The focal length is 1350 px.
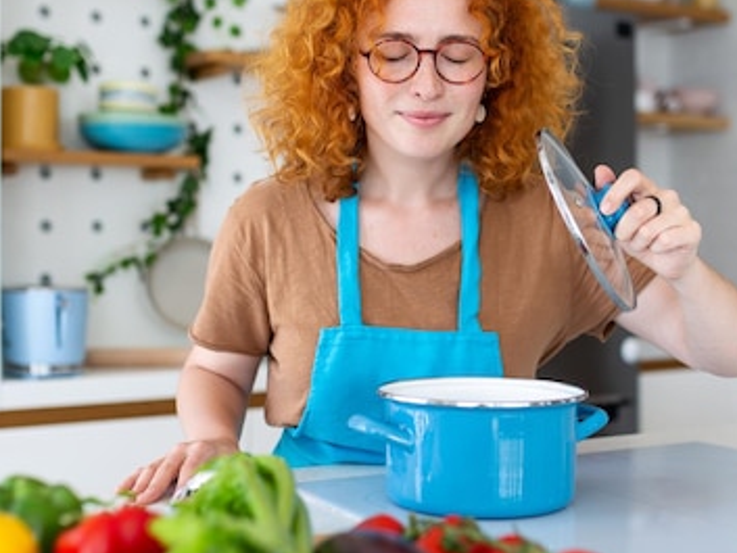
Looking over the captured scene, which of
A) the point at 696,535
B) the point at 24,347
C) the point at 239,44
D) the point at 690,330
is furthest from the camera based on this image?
the point at 239,44

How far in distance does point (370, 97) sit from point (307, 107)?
0.53ft

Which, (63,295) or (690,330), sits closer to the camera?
(690,330)

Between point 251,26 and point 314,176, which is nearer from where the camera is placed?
point 314,176

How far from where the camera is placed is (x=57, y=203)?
3.52 meters

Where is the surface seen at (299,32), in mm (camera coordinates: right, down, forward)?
(-98, -349, 1925)

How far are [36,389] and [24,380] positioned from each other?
0.12 feet

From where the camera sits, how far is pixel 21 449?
3.02 meters

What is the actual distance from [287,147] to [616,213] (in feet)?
2.15

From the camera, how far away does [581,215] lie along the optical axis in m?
1.43

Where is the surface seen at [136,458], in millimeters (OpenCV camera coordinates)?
(-534, 419, 3128)

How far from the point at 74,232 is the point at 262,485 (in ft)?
8.84

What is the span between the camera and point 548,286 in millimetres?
1944

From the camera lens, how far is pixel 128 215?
3.62 metres

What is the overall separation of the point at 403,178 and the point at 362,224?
89mm

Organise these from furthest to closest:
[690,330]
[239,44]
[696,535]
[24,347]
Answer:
1. [239,44]
2. [24,347]
3. [690,330]
4. [696,535]

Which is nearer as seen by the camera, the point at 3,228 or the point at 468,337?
the point at 468,337

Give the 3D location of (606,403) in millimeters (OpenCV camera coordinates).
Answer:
(697, 373, 3919)

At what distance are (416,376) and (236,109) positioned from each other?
208 centimetres

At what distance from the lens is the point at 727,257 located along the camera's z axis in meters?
4.90

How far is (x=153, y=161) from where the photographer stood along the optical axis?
3397mm

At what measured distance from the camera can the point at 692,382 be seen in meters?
4.24

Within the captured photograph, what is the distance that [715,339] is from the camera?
1.77m
